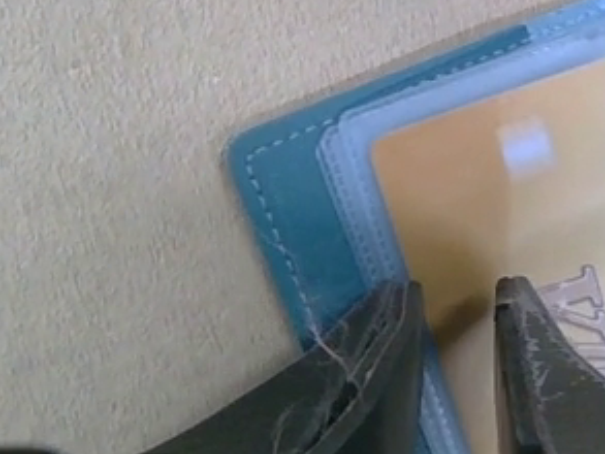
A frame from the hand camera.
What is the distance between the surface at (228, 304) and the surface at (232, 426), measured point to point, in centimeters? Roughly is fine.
They're about 6cm apart.
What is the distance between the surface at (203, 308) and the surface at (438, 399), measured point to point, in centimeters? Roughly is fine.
They're about 4cm apart.
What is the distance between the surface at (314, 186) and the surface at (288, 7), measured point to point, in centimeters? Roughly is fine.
They're about 3cm apart.
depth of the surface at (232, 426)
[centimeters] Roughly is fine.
It's roughly 9cm from the lens.
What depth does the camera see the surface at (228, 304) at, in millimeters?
Depth: 150mm.
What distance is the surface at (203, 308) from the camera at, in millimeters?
I'd estimate 148mm.
